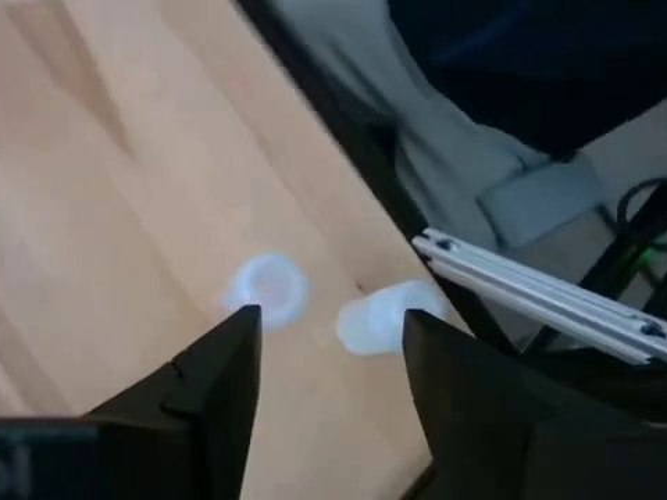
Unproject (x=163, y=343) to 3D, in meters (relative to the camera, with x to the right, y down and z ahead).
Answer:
(-0.095, 0.052, 0.244)

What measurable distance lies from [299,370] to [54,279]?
14.8 centimetres

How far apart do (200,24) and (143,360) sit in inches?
9.25

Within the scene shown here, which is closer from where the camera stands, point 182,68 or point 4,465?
point 4,465

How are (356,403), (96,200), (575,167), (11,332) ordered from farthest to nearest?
(575,167)
(356,403)
(96,200)
(11,332)

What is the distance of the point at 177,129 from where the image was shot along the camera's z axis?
285mm

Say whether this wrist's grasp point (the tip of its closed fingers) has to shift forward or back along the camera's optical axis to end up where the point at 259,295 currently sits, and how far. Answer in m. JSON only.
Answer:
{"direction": "forward", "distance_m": 0.168}

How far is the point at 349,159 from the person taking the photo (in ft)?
1.092

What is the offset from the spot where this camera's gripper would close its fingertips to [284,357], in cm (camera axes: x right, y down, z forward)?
(-3.2, 4.6, 16.3)

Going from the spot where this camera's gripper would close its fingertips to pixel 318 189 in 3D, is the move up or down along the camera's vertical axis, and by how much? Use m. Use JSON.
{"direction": "up", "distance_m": 0.063}

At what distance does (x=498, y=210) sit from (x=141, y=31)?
1.024ft

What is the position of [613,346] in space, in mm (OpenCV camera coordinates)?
(156, 54, 262)

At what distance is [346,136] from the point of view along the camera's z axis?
33.0 cm

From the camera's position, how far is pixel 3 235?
222 millimetres

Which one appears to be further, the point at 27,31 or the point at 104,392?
the point at 27,31

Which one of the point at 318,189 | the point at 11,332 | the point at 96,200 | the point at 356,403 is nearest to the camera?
the point at 11,332

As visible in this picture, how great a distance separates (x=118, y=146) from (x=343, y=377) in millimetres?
200

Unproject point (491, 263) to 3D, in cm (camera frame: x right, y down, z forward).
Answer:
(9.9, 0.8, 29.3)

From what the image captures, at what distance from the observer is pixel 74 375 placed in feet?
0.720

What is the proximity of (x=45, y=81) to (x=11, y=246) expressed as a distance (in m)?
0.105

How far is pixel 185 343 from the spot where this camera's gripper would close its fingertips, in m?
0.167

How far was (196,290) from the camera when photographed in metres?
0.261

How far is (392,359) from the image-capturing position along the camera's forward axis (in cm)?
30.7

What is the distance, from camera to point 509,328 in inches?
12.47

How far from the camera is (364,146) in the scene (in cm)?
32.8

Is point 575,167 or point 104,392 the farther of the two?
point 575,167

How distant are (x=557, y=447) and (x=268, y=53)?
33.4 centimetres
